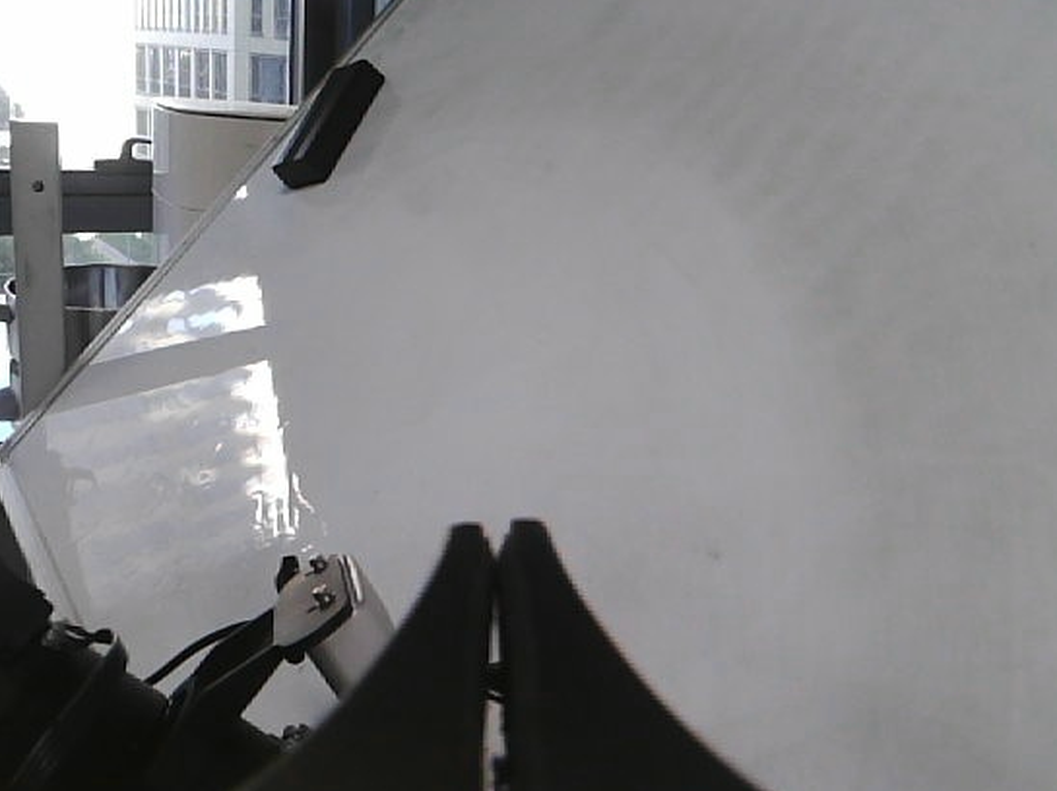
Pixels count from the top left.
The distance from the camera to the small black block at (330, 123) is 76.4 centimetres.
